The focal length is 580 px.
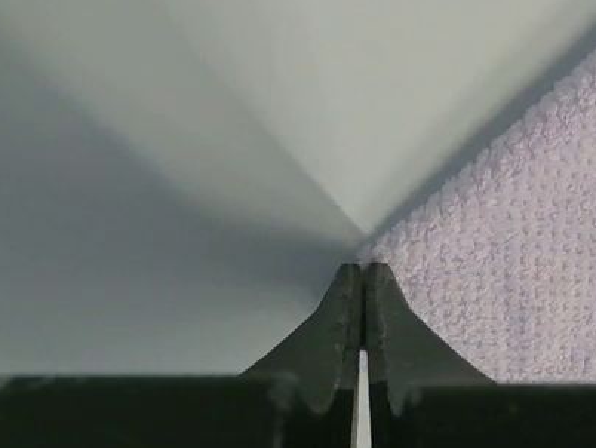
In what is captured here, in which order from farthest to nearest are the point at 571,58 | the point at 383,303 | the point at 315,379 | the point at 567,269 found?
the point at 567,269 > the point at 571,58 > the point at 383,303 > the point at 315,379

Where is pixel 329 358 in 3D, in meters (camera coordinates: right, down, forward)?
(0.005, 0.020, 0.088)

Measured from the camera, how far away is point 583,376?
0.18m

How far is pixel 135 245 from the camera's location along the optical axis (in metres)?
0.14

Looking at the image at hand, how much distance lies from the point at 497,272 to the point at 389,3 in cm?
7.8

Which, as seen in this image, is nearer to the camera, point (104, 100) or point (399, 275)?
point (104, 100)

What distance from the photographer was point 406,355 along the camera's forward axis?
0.288 feet

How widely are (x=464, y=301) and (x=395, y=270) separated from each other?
26mm

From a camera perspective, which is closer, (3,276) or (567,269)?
(3,276)

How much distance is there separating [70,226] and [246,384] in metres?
0.10

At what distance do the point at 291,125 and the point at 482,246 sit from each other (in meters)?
0.06

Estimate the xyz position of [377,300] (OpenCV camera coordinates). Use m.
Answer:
(0.016, 0.015, 0.116)

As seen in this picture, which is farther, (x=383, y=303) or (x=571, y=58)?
(x=571, y=58)

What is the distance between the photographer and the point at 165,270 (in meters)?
0.14

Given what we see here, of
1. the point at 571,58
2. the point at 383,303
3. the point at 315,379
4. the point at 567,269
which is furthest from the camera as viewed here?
the point at 567,269

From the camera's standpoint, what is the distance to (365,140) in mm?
135

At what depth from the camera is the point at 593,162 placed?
0.477ft

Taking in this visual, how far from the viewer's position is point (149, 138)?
12.6 centimetres

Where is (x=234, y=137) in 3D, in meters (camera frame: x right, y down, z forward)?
(-0.014, -0.019, 0.129)

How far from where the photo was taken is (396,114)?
13.3 centimetres

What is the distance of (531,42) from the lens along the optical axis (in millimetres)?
132
